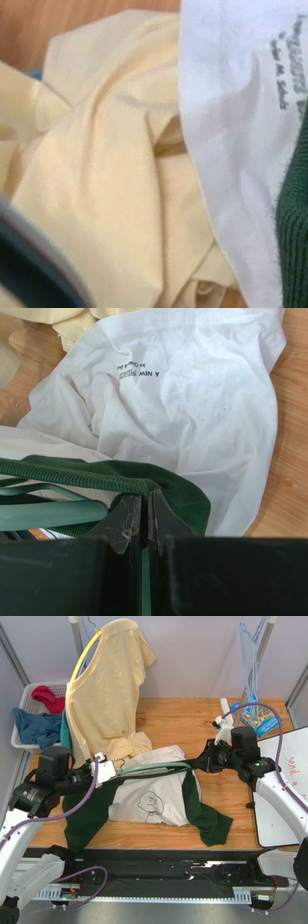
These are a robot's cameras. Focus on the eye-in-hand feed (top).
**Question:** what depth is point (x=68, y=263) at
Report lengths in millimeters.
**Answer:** 392 mm

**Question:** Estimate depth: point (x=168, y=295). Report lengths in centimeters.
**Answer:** 39.0 cm

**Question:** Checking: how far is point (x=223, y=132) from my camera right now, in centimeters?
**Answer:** 39.7 cm

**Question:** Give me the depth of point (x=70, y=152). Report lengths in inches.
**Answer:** 16.5 in

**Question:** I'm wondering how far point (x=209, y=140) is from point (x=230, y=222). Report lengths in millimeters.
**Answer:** 47 mm

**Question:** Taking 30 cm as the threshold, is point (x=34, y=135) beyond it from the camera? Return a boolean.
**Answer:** true

